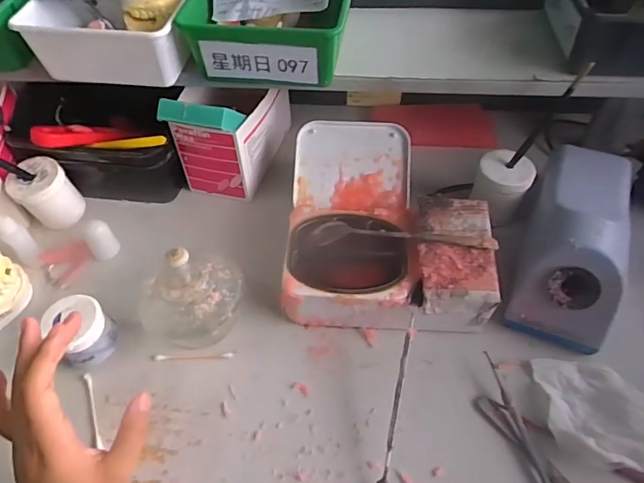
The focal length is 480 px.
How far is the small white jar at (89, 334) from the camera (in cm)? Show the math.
Edges: (53, 303), (106, 358)
Physical size ~ 7.0 cm
Size in the image = sqrt((106 - 53)**2 + (358 - 303)**2) = 76 px
Distance from the camera = focal length * physical size / size in the image = 480 * 7.0 / 76 = 44.2 cm
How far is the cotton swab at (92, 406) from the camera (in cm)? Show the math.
Edges: (85, 373), (99, 450)
Physical size ~ 6.9 cm
Size in the image = sqrt((99 - 85)**2 + (450 - 373)**2) = 78 px
Distance from the camera = focal length * physical size / size in the image = 480 * 6.9 / 78 = 42.5 cm
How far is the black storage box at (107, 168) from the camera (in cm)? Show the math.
Edges: (5, 140), (174, 147)
Physical size ~ 20.3 cm
Size in the image = sqrt((174 - 5)**2 + (147 - 140)**2) = 169 px
Distance from the camera = focal length * physical size / size in the image = 480 * 20.3 / 169 = 57.7 cm
